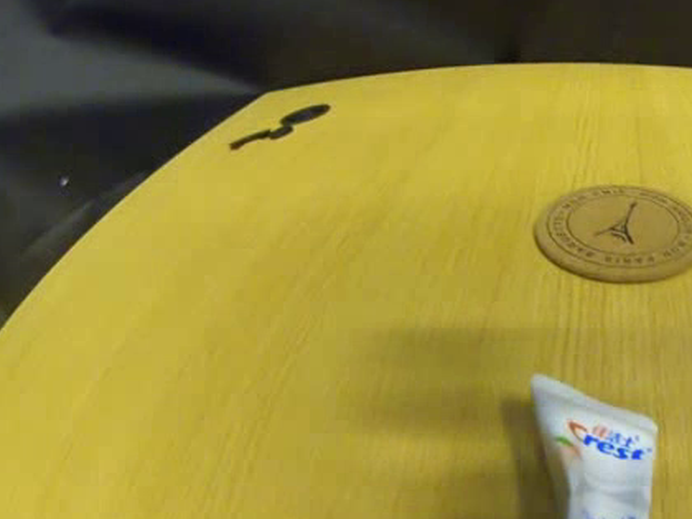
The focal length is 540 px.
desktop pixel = (211, 407)
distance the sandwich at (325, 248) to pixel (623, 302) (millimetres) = Not visible.
